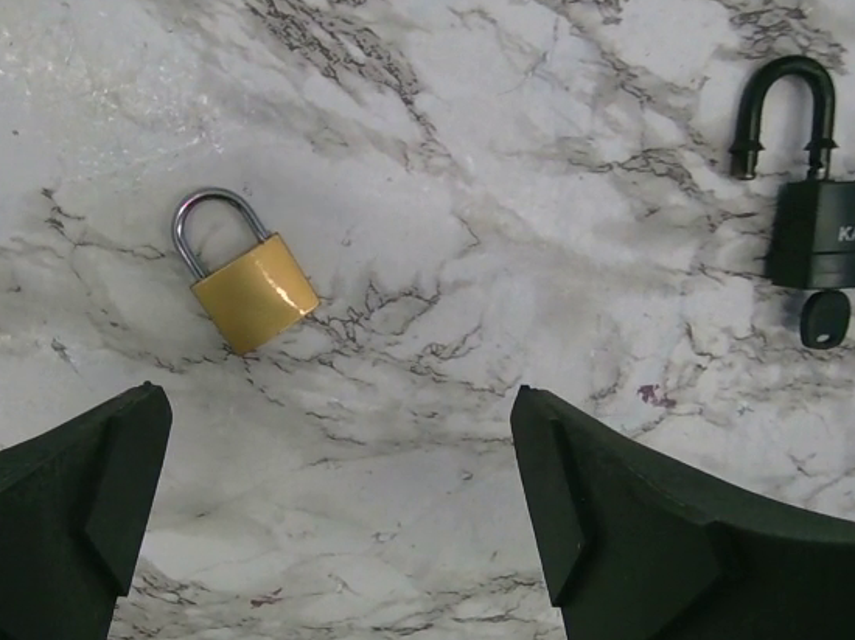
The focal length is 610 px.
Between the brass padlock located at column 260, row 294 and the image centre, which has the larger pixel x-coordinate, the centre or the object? the centre
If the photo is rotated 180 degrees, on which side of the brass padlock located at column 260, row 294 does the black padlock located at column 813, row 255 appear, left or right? left
